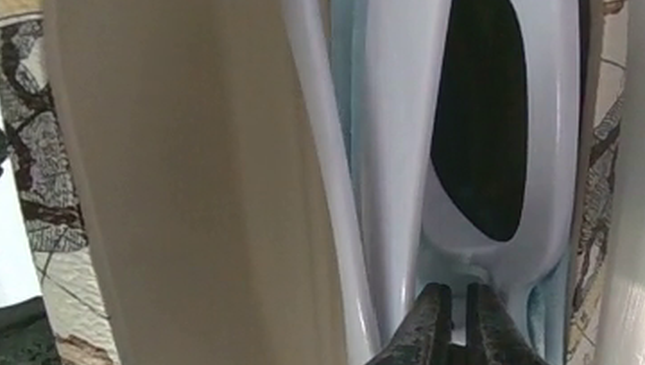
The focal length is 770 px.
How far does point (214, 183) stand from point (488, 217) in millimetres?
45

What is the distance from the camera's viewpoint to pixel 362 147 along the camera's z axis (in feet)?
0.418

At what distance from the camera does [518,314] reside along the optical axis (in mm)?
129

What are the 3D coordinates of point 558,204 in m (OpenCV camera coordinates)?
(0.037, 0.003, 0.116)

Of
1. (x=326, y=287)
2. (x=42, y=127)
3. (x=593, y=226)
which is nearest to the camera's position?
(x=42, y=127)

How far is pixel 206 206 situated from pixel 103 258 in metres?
0.021

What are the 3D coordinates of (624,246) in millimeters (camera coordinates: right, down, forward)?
(55, 12, 134)

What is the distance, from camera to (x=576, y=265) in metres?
0.120

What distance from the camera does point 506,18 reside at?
112 millimetres

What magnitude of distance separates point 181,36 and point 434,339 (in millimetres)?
56

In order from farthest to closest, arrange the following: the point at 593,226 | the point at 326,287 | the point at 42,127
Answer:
1. the point at 326,287
2. the point at 593,226
3. the point at 42,127

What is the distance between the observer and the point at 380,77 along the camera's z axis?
12.0 centimetres

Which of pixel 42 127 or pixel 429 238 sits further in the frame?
pixel 429 238

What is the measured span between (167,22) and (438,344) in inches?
2.31

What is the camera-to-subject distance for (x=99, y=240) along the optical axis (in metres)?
0.109

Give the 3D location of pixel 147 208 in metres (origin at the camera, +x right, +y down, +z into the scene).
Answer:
(-0.024, 0.004, 0.117)

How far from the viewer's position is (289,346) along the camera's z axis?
0.147 m

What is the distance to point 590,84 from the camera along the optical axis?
0.361ft

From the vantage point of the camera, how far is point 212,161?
12.4cm

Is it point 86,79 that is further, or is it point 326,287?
point 326,287

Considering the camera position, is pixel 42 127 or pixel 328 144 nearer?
pixel 42 127

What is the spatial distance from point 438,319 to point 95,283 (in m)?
0.049

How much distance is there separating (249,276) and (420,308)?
0.101 ft
